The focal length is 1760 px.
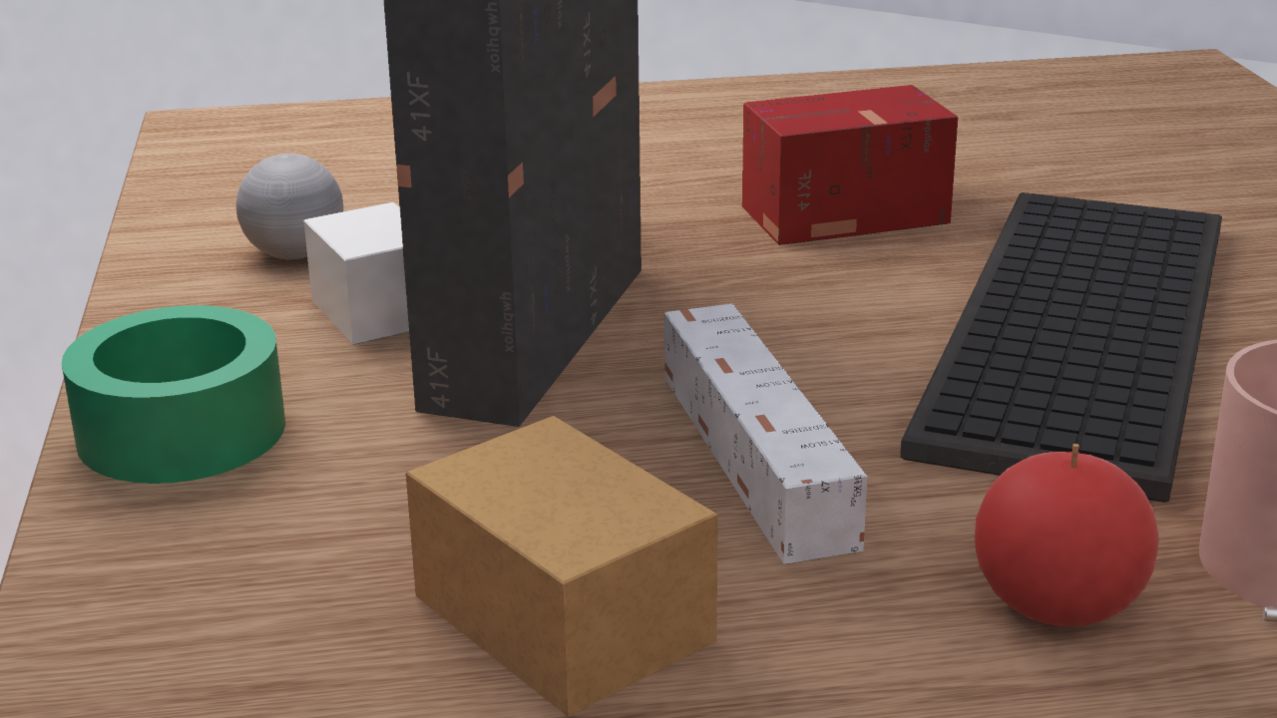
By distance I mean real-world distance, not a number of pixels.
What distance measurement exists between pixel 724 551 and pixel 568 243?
0.22m

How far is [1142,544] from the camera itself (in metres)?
0.72

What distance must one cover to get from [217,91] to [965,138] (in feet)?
8.39

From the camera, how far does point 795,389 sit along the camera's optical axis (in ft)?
2.82

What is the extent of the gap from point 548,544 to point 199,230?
558mm

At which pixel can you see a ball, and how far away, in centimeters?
[285,202], 107.6 centimeters

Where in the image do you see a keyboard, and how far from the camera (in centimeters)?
[1074, 342], 95.8 centimeters

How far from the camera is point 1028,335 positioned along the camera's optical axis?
3.171ft

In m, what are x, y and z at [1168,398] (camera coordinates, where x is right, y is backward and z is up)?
(0.273, -0.905, -0.020)

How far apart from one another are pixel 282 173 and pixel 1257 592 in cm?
62.2

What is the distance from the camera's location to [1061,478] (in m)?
0.72

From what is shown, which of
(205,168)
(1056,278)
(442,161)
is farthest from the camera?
(205,168)

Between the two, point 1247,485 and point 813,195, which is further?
point 813,195

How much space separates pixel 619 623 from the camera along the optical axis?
69.8cm

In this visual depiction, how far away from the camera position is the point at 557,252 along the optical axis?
93.6 cm

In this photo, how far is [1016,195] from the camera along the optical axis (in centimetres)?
120.3

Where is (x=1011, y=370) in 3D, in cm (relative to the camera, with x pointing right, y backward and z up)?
(19.7, -93.0, -0.6)

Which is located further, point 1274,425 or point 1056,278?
point 1056,278

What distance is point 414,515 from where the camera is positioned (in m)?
0.75
